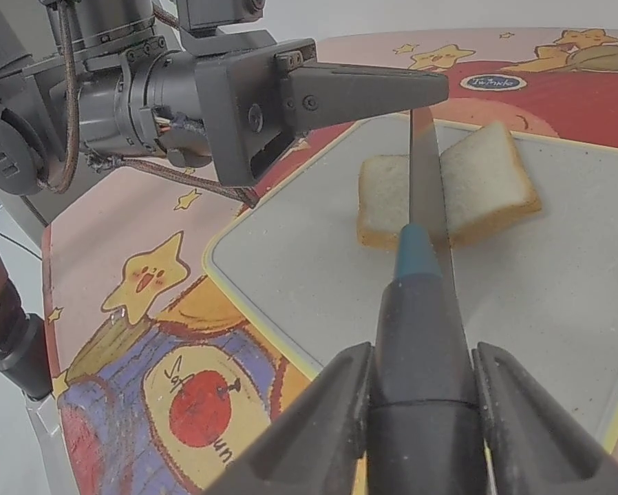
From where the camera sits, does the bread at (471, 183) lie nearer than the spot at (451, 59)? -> Yes.
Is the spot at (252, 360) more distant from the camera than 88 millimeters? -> Yes.
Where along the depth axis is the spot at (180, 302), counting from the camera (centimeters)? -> Approximately 23.0 centimeters.
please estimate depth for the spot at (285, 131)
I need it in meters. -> Somewhere near 0.157 meters.
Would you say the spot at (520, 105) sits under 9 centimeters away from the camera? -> No.
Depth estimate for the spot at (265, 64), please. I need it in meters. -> Estimated at 0.135 meters.
